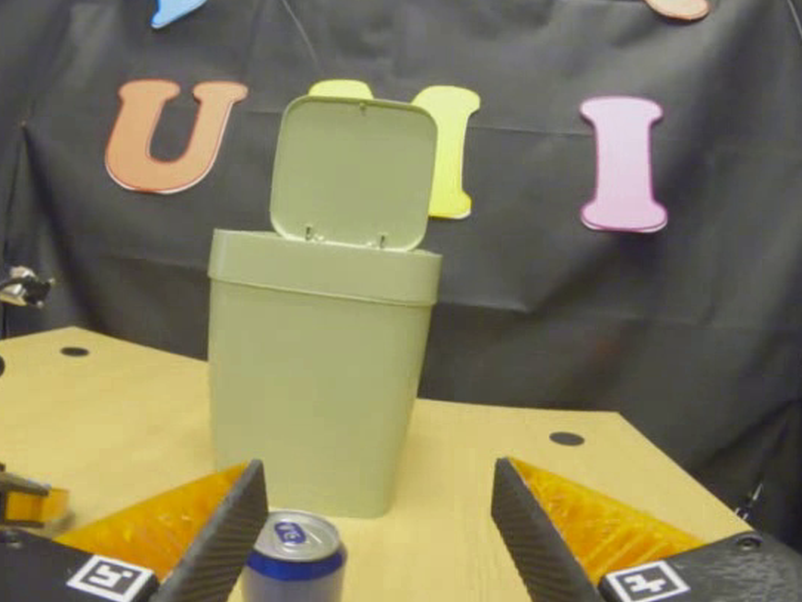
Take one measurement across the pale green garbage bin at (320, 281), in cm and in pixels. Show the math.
Physical span ≈ 18.6 cm
Edges: (212, 286), (428, 318)
Span in the image = √((428 - 212)² + (318 - 286)²) = 218 px
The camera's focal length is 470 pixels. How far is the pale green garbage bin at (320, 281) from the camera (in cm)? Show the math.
Depth = focal length · physical span / span in the image = 470 · 18.6 / 218 = 40.1 cm
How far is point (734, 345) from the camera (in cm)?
72.4
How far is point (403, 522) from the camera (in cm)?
40.7
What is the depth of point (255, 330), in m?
0.38
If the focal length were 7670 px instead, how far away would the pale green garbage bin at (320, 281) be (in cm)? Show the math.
Depth = focal length · physical span / span in the image = 7670 · 18.6 / 218 = 654.4 cm
